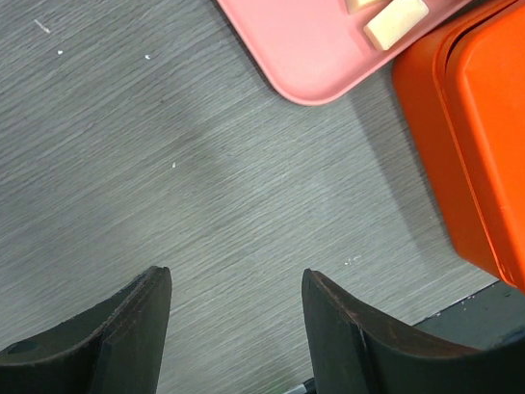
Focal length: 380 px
With a tolerance of 4cm, is the gripper pointed at the pink tray at (314, 53)?
No
Question for the scene: gripper goes 22cm ahead in its facing direction — is the pink tray at (314, 53) still beyond it?
No
What's the camera depth reading for the orange lid at (498, 68) in cm? A rough figure will do.
Approx. 20cm
Quick one: lateral offset from the jaws to the orange lid at (498, 68) in cm? A rough figure will do.
Right: 14cm
